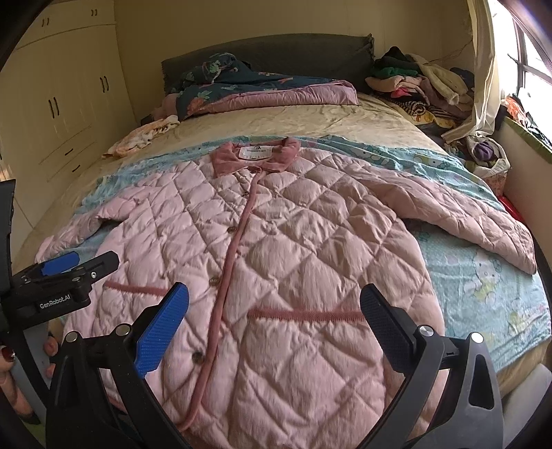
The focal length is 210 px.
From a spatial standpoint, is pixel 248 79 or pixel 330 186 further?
pixel 248 79

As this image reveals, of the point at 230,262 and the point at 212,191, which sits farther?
the point at 212,191

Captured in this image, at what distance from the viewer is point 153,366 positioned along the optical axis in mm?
64

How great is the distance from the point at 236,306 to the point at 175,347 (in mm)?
87

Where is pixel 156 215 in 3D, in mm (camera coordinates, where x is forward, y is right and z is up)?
(373, -234, 22)

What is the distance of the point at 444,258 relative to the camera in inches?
9.97

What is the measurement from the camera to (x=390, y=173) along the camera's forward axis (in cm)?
39.7

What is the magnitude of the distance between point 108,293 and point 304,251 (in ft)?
0.977

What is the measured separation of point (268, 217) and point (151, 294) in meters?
0.210

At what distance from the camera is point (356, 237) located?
0.276 meters

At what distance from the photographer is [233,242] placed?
0.980 feet

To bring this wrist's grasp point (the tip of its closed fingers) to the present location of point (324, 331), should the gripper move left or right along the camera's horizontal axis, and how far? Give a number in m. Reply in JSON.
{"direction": "right", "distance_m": 0.049}

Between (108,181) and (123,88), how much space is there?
243.3cm

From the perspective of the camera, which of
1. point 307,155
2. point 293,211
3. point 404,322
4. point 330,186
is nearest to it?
point 404,322

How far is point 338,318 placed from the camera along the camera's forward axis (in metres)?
0.198

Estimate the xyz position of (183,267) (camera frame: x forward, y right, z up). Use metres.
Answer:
(0.266, -0.124, -0.055)

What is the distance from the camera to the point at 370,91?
1.555m

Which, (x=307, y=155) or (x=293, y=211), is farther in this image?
(x=307, y=155)

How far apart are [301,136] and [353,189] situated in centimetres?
40.1

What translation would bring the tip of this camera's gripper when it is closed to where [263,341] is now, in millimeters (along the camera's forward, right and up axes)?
(60, -13, -78)

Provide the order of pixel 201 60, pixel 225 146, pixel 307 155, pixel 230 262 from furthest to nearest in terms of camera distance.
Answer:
pixel 201 60 → pixel 225 146 → pixel 307 155 → pixel 230 262

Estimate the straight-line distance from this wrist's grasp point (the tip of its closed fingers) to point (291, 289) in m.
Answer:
0.109

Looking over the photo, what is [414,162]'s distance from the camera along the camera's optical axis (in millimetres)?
465

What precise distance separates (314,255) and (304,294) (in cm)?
5.9

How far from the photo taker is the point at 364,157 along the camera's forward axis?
53.3cm

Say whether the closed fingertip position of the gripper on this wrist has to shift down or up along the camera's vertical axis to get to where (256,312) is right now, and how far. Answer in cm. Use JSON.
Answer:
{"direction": "down", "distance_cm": 5.5}

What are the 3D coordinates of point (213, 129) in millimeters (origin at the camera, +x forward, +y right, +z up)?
(899, -291, 463)
